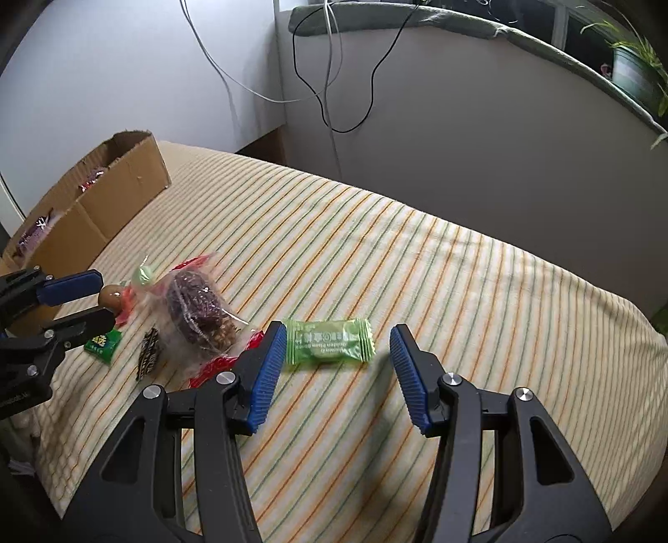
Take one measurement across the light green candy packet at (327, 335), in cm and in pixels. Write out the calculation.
Physical size ≈ 2.3 cm
Endpoints: (327, 320), (329, 363)
Size in pixels = sqrt((329 - 327)^2 + (363 - 320)^2) = 43 px
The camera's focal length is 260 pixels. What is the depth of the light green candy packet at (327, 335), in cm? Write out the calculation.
Distance from the camera = focal length * physical size / size in pixels = 260 * 2.3 / 43 = 13.9 cm
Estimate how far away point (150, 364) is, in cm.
11.9
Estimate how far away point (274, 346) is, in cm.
10.0
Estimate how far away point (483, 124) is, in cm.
35.0
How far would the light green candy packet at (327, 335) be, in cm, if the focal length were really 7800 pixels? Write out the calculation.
Distance from the camera = focal length * physical size / size in pixels = 7800 * 2.3 / 43 = 417.2 cm
